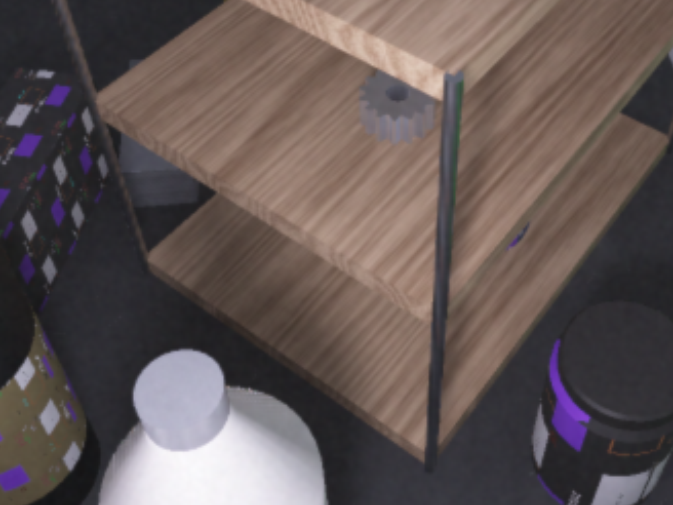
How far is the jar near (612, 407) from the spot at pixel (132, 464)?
271 mm.
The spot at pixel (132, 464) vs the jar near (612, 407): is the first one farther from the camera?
No.
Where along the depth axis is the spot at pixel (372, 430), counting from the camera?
660 mm.
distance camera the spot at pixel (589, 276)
724 mm.
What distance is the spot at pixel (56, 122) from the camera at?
719 mm.
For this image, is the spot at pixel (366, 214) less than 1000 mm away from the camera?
Yes.
